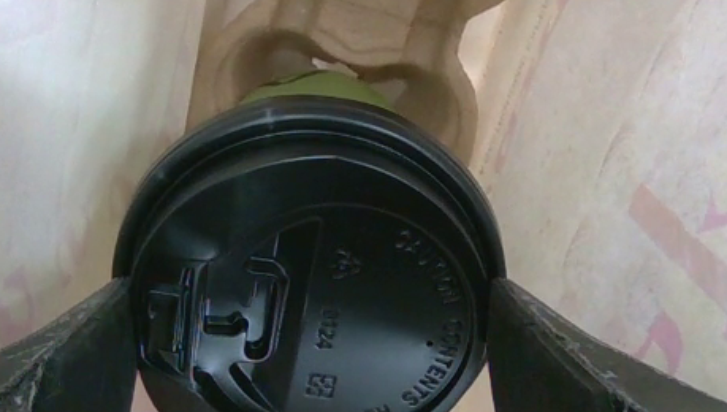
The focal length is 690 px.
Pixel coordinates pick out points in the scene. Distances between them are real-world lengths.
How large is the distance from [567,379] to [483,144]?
16.8 cm

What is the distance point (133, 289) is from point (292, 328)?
0.110 ft

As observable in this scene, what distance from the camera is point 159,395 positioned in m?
0.14

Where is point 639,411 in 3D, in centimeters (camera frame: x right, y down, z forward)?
(3.2, 2.4, 8.1)

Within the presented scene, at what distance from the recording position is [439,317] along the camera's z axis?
0.476 ft

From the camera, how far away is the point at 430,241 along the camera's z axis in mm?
140

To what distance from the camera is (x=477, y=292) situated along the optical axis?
145 mm

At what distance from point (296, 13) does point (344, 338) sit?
13.5 cm

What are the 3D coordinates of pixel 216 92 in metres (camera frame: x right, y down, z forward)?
(-0.054, -0.041, 0.248)

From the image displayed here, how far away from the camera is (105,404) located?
0.378 feet

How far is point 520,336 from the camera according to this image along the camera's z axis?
12.2 centimetres

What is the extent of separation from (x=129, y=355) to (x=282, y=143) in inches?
2.00

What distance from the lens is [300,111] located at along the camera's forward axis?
5.48 inches

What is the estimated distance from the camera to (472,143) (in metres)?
0.25

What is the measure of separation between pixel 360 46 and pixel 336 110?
11.1cm

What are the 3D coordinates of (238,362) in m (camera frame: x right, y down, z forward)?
(-0.027, 0.033, 0.145)

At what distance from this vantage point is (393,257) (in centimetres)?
14.0
